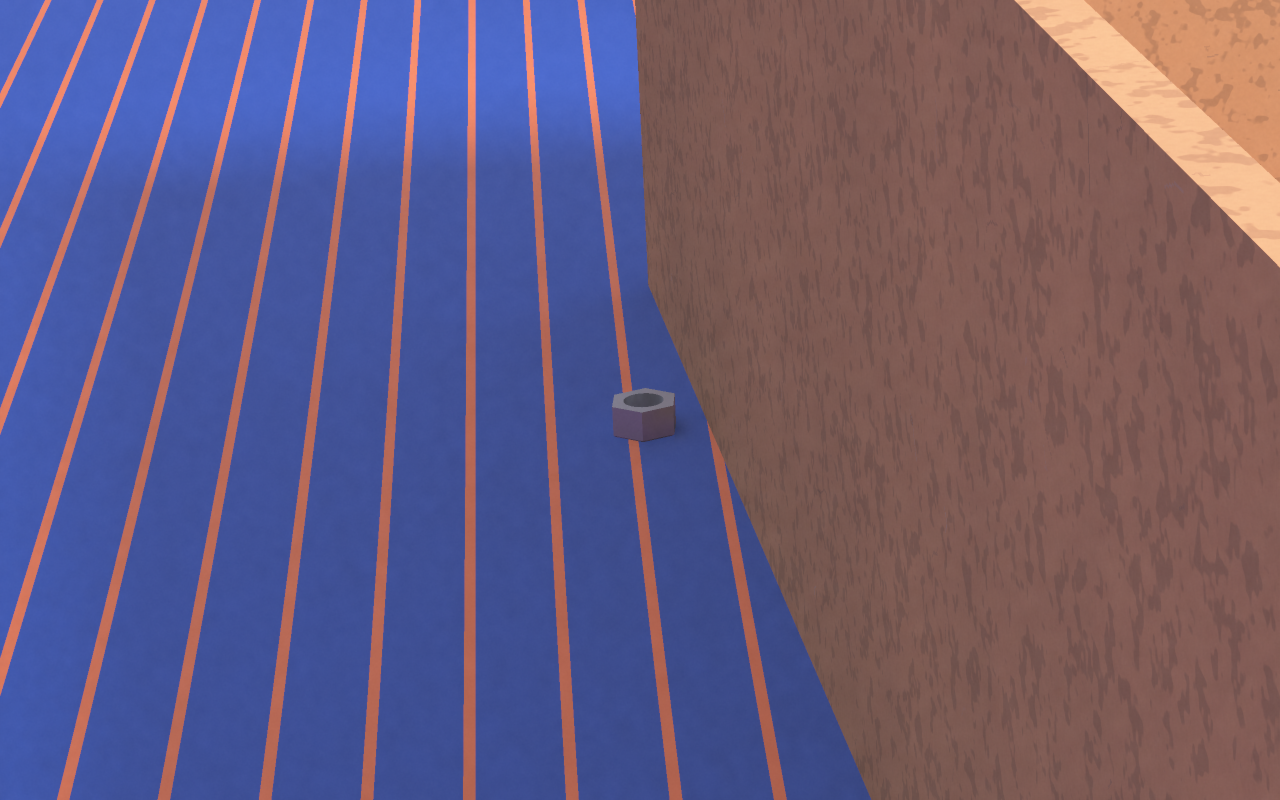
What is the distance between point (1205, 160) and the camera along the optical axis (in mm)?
268

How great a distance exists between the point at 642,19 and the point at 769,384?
0.128m

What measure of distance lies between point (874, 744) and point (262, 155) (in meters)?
0.319

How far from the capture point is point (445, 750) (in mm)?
452

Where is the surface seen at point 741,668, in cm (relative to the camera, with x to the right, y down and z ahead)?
(1.4, 3.6, 47.2)

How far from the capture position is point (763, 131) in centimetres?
47.4

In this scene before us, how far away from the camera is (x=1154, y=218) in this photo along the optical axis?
0.902ft

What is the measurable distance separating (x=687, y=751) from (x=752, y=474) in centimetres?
7.4

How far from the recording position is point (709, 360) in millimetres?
551

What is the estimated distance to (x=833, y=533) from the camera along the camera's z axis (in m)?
0.445

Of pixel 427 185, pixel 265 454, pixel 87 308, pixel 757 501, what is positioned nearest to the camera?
pixel 757 501

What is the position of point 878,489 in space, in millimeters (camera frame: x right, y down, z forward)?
(28, 10, 409)

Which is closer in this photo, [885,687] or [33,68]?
[885,687]

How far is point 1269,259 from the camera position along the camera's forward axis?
0.804ft

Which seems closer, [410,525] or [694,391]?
[410,525]

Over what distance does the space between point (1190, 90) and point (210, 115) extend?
0.741 ft

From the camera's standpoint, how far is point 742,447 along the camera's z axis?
522 mm

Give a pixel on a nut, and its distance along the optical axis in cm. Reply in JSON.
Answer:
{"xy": [644, 415], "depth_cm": 55.1}
